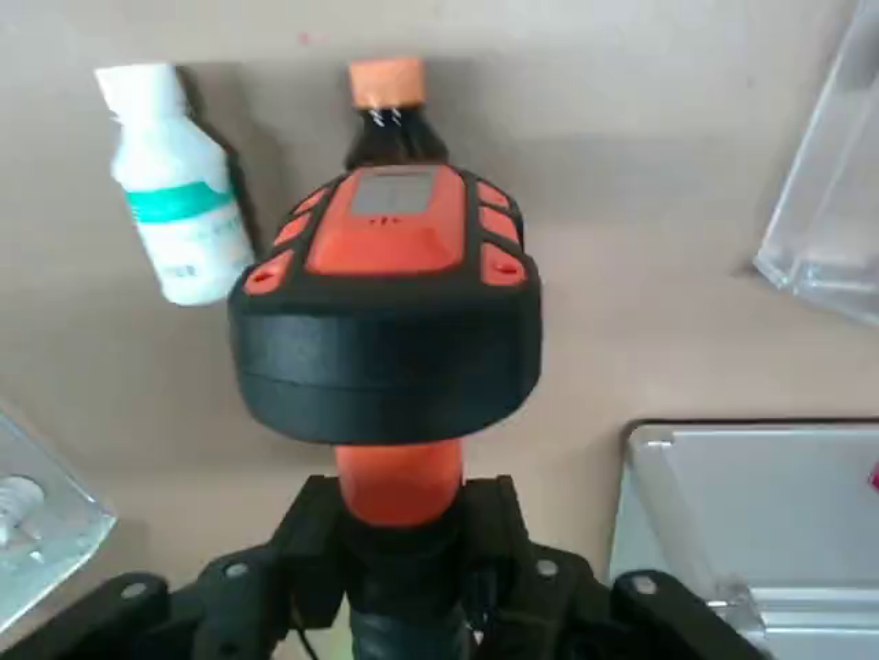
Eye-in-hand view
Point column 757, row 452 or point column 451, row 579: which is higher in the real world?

Point column 451, row 579

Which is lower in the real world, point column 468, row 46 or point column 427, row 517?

Point column 468, row 46

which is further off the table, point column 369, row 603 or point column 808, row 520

Point column 369, row 603

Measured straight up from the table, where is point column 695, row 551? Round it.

9 cm

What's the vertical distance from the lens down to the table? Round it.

25 cm

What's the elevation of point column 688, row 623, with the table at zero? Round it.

20 cm

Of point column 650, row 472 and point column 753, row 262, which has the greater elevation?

Point column 650, row 472

